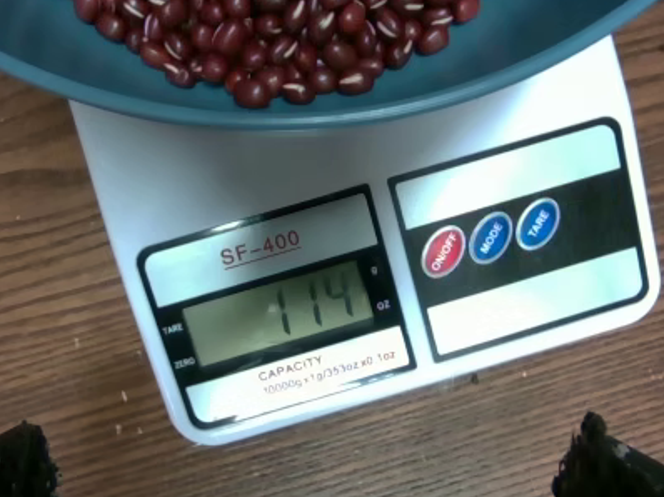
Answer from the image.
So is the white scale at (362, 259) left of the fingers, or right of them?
right
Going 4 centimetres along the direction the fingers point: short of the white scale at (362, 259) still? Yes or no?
Yes
